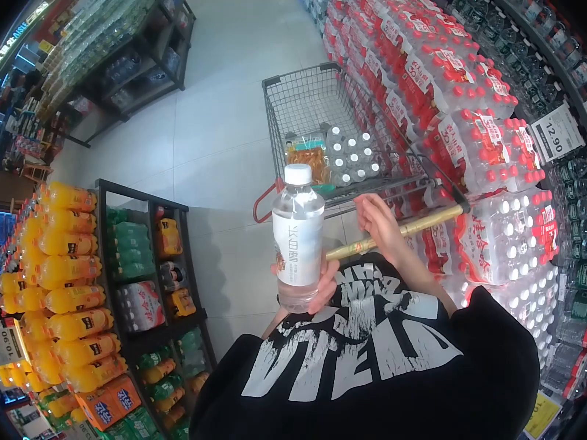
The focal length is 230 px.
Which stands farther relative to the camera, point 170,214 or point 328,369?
point 170,214

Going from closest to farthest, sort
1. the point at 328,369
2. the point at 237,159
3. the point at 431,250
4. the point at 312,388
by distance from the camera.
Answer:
1. the point at 312,388
2. the point at 328,369
3. the point at 431,250
4. the point at 237,159

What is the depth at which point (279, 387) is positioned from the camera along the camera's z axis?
200 millimetres

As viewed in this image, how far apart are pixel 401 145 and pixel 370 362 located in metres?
0.818

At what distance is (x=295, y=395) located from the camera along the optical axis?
19.3cm

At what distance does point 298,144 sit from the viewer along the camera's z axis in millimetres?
960

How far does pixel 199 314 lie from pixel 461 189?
62.72 inches

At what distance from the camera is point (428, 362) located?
0.170m

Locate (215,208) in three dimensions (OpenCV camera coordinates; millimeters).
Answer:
(-539, -83, 1512)

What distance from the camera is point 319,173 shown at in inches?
37.38

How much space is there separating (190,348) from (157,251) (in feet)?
2.067

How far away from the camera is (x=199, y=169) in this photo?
5.276 feet

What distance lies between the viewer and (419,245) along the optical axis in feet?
2.840

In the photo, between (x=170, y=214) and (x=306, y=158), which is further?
(x=170, y=214)

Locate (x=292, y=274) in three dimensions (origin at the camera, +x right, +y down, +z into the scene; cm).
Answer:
(-0.2, 6.9, 28.4)

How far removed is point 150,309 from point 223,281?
607mm

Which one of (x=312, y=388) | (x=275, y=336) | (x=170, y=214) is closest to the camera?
(x=312, y=388)

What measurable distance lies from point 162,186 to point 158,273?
0.864 m

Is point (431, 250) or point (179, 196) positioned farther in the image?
point (179, 196)

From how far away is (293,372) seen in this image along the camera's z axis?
219mm

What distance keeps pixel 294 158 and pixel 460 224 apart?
705mm

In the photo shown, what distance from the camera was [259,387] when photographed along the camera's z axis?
20.4 centimetres

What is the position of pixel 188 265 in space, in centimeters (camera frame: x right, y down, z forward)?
(-72.0, 30.7, 141.6)
